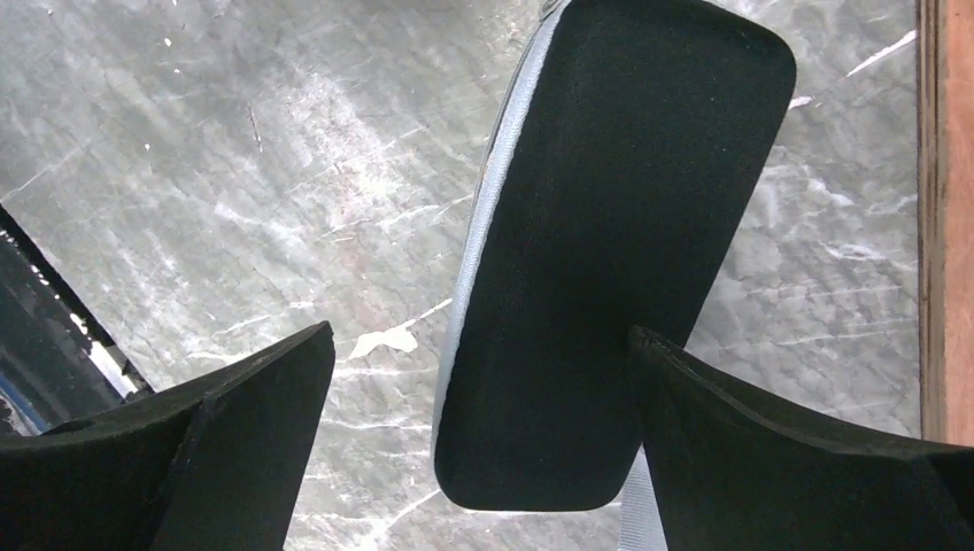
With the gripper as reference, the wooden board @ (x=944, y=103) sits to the right.
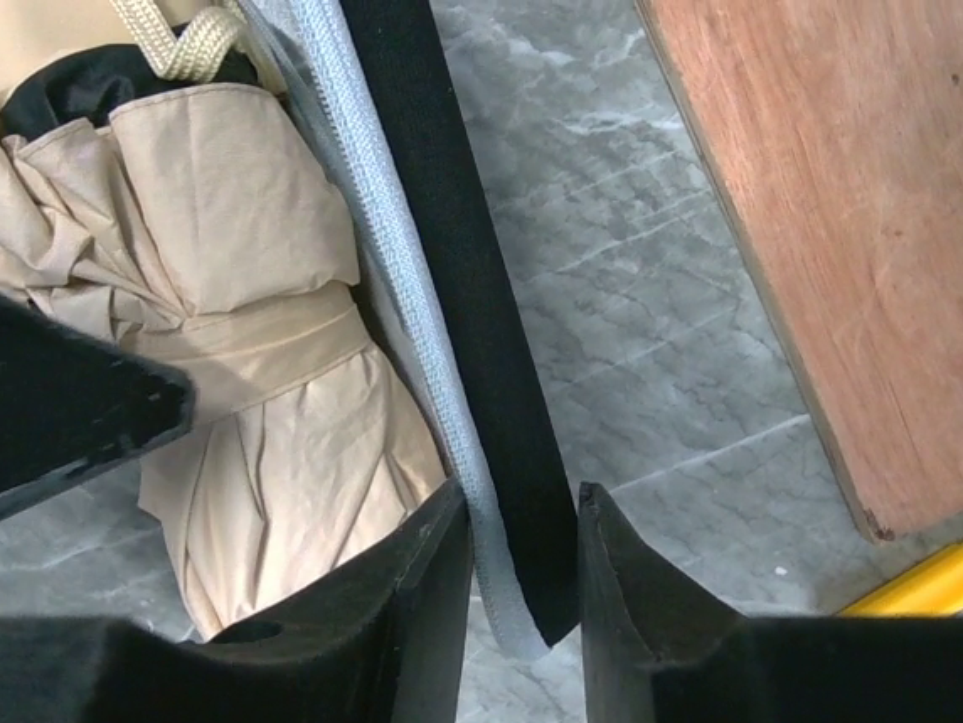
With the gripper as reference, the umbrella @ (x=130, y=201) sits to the left.
